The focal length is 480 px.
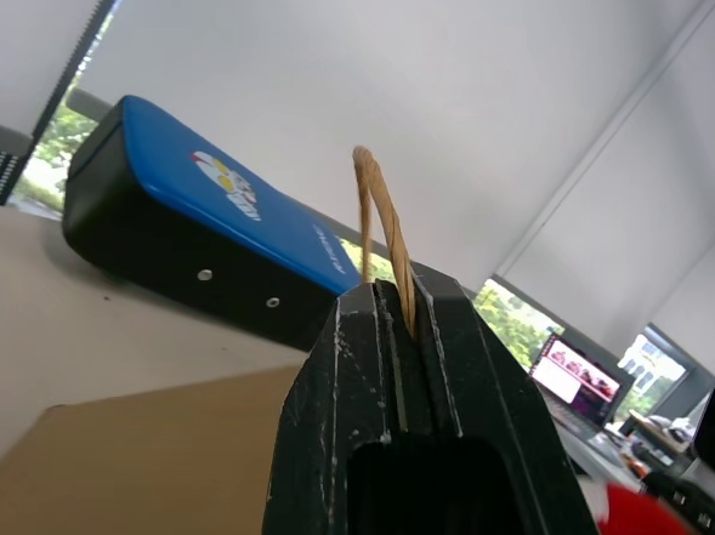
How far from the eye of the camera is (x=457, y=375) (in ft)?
0.200

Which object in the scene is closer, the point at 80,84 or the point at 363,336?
the point at 363,336

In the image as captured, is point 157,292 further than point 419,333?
Yes

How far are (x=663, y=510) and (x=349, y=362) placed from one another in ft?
0.588

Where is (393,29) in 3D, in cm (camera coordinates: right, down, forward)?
(6.7, -43.2, 85.8)

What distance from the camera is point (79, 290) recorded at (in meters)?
0.407

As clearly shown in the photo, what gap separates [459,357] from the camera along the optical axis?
63 millimetres

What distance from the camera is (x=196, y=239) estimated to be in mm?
422

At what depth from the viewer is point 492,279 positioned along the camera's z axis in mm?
1595

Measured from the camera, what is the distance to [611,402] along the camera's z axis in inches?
60.08

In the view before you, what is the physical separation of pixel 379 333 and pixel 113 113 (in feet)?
1.575

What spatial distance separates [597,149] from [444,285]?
163.2cm

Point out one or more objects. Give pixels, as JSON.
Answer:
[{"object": "windows", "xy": [529, 320]}]

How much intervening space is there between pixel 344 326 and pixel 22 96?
61.6cm

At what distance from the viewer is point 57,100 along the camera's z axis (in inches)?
22.13

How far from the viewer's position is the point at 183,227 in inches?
16.11

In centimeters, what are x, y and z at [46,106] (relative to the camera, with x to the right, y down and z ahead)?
(-36.7, -19.1, 55.0)
